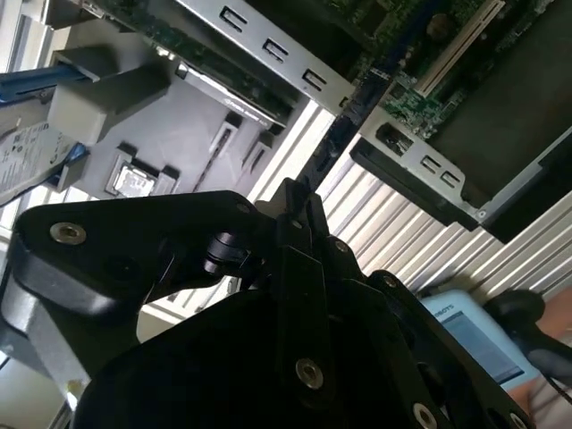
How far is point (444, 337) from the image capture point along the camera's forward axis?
9.7 cm

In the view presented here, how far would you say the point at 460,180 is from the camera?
18.9 centimetres

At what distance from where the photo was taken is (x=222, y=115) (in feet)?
1.097

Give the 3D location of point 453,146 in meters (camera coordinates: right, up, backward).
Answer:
(0.146, 0.059, -0.304)

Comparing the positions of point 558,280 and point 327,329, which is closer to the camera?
point 327,329

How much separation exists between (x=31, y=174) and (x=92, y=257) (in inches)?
11.09

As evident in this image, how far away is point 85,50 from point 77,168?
11.0 centimetres

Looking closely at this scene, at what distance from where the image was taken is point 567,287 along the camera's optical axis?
44.5cm

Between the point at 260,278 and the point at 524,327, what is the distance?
46.0 cm

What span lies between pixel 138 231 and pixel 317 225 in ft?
0.221

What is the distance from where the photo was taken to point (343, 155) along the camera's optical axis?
36.1 cm

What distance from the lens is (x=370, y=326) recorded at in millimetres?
81

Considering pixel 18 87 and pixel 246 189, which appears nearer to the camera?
pixel 18 87

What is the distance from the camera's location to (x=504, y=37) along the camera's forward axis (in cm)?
29.5

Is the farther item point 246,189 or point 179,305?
point 179,305

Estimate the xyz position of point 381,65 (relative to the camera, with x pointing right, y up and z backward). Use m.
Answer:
(0.036, 0.056, -0.133)

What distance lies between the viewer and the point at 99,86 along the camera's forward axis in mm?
224
